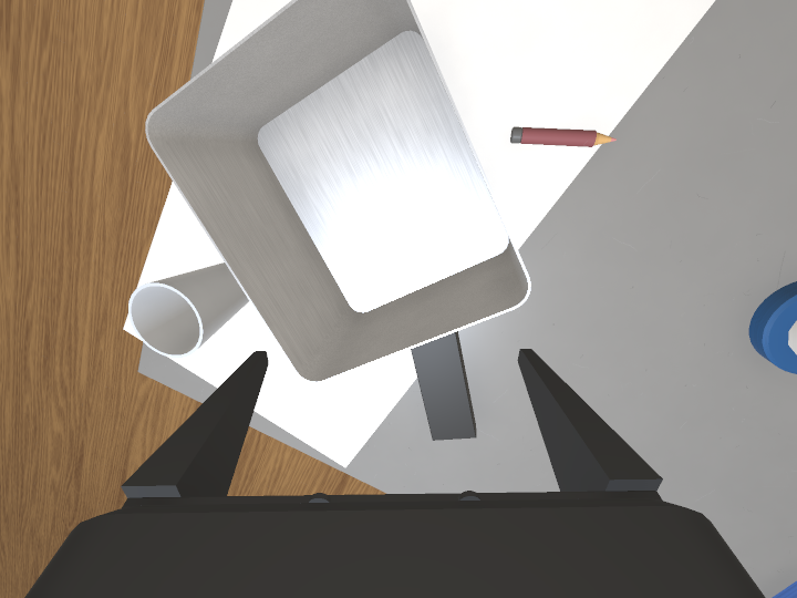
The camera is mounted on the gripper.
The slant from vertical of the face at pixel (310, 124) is 90°.
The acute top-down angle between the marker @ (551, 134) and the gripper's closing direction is 3°.
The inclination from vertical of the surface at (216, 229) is 0°.
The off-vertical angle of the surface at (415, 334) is 0°.
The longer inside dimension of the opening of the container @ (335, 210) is 0.217 meters.
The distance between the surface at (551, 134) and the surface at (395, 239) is 0.171 meters.
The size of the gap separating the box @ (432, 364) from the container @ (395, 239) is 0.007 meters.
